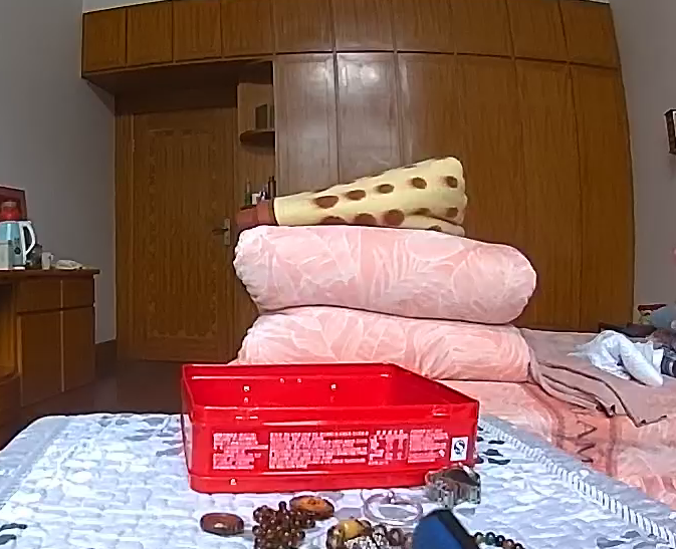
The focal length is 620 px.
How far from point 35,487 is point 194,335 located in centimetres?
403.8

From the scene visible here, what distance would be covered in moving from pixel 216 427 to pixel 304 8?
3.900 meters

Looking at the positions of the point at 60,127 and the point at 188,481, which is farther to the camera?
the point at 60,127

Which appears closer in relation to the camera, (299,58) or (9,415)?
(9,415)

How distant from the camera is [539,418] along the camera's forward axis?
1083 millimetres

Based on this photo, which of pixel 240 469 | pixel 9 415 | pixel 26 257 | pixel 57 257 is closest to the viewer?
pixel 240 469

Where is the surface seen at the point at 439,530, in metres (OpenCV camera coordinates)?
(0.020, 0.044, 0.103)

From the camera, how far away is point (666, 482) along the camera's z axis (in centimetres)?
103.1

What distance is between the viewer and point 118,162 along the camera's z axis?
4494 mm

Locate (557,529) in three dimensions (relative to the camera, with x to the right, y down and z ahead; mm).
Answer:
(170, 174, 405)

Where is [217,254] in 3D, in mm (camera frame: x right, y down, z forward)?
(-858, -146, 4376)

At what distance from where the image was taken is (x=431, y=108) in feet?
12.525

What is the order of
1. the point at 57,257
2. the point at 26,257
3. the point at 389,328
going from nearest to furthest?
the point at 389,328 < the point at 26,257 < the point at 57,257

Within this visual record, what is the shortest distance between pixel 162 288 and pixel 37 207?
4.188ft

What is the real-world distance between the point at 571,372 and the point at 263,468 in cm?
94.9

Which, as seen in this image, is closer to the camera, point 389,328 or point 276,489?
point 276,489

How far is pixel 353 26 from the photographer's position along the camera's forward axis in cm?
385.0

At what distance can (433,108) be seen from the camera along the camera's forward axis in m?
3.817

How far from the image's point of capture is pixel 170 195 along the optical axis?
443.8 centimetres

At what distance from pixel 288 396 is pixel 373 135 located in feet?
10.867

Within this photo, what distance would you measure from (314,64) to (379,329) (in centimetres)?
295.3

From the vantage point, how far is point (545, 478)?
52.2 cm

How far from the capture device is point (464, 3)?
3.808 meters
